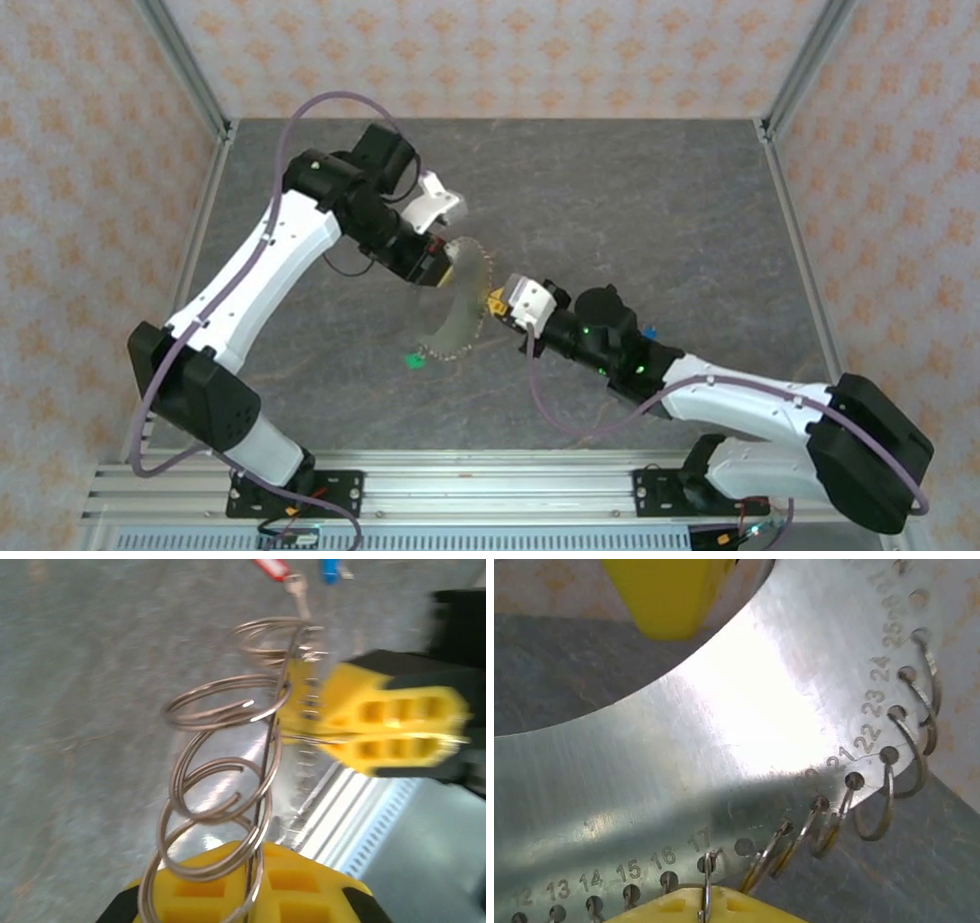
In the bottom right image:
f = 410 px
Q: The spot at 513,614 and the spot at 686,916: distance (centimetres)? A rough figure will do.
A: 59 cm
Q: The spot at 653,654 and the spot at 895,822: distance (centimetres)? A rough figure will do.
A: 39 cm
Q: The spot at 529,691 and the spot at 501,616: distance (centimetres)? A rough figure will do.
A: 18 cm
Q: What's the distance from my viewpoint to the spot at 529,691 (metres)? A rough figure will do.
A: 0.42 m
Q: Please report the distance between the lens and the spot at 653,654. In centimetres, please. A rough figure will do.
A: 58 cm
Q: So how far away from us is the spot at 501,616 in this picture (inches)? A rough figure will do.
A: 21 in
